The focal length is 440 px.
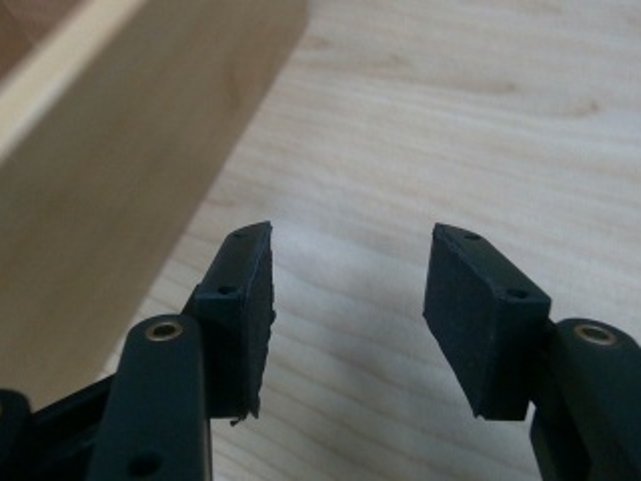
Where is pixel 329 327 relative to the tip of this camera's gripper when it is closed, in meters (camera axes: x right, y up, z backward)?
(-0.003, -0.021, -0.026)

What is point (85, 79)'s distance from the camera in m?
0.093

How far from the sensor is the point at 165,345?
2.55 inches

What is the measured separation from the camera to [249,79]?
16.9 centimetres

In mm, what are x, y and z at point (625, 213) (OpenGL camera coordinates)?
(107, 10, -155)

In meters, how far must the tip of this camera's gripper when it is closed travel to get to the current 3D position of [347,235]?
0.042

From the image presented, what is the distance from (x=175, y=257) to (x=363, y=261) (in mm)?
65

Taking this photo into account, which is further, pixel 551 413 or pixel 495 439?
pixel 495 439

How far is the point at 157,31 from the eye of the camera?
0.363ft

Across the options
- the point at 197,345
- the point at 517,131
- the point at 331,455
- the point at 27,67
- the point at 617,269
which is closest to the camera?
the point at 197,345

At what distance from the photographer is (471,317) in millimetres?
81

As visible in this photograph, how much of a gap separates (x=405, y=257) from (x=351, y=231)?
0.068 feet

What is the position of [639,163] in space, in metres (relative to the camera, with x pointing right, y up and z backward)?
(0.120, 0.029, -0.165)

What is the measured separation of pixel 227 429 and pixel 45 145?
0.290 ft

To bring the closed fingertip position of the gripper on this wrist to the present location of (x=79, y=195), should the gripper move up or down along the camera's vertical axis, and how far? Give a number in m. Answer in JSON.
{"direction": "up", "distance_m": 0.017}

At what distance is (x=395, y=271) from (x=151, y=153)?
0.280 feet

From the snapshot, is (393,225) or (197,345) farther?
(393,225)

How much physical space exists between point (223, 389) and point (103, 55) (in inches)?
3.06

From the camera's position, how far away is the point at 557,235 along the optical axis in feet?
0.498

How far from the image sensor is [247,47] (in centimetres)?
16.0

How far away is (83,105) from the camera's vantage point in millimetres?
95

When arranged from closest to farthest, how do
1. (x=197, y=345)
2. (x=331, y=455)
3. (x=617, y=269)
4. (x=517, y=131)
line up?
(x=197, y=345), (x=331, y=455), (x=617, y=269), (x=517, y=131)

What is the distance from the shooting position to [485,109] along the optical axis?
180 millimetres

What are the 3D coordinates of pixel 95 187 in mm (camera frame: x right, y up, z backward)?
(-56, 13, -107)

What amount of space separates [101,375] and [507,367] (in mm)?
109

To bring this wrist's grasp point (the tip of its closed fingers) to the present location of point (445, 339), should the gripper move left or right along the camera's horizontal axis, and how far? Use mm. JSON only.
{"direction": "right", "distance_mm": 21}

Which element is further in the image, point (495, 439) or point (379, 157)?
point (379, 157)
